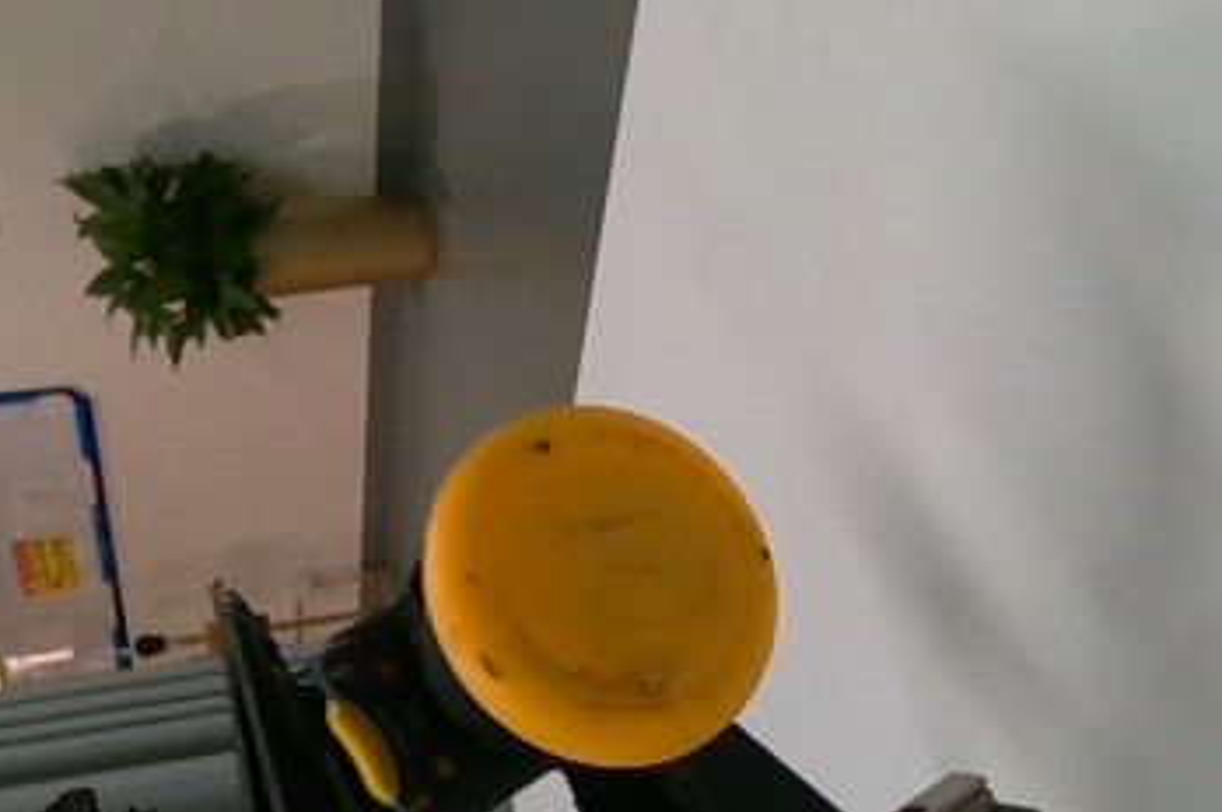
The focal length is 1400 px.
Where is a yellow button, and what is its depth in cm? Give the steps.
Pixel: (600, 572)
Endpoints: (469, 455), (734, 719)
Apparent span = √((734 − 469)² + (719 − 455)²) = 374 px
Physical span ≈ 3.8 cm
Distance = focal length × physical span / apparent span = 1400 × 3.8 / 374 = 14.2 cm
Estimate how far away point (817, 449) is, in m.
0.406
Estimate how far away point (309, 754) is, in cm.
18.2
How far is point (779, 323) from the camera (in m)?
0.417
